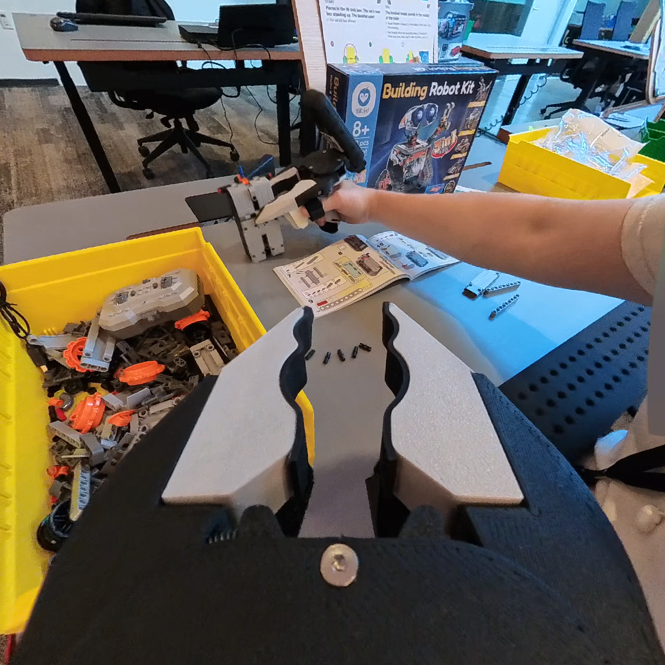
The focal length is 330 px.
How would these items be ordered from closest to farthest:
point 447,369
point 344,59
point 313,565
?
point 313,565, point 447,369, point 344,59

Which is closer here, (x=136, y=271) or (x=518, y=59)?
(x=136, y=271)

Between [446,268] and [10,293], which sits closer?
[10,293]

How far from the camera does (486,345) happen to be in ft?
1.427

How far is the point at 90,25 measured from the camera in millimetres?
1523

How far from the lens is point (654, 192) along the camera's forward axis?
70.4 centimetres

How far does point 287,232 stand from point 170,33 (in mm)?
1706

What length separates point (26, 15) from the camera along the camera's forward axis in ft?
5.096

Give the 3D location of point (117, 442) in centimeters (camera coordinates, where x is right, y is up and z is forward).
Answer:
(-18.9, -9.8, 30.0)

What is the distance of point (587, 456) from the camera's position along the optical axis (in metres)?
0.328

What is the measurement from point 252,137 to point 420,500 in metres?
3.378

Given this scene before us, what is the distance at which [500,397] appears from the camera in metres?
0.083

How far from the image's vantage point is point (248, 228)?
485mm

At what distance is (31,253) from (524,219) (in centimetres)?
68.5

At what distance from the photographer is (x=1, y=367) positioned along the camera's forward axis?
302mm

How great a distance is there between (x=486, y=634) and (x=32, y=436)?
1.234ft

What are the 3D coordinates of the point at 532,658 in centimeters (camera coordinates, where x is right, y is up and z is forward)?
(2.5, -4.1, 3.9)
